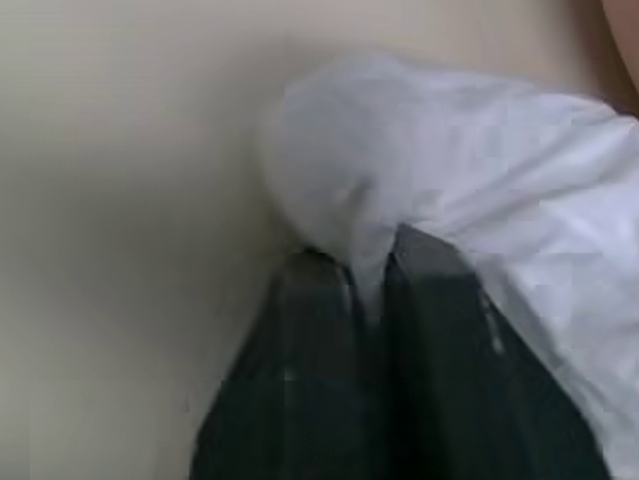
1. Camera-to-crumpled white tissue located at 526,243 range? Tell me briefly.
About 3.8 inches from the camera.
2. Does the camera see pixel 470,48 at a greater distance than pixel 430,192? Answer yes or no.
Yes
3. For pixel 464,22 and pixel 26,479, how much farther from the camera is the first? Answer in a sentence.
Pixel 464,22 sits 2.0 inches further back.
4. Along the viewing direction, how far away is pixel 476,176? Tell me briefly.
3.9 inches.
5. Tell me if pixel 632,401 is beyond 2 inches from the camera. Answer yes or no.
Yes
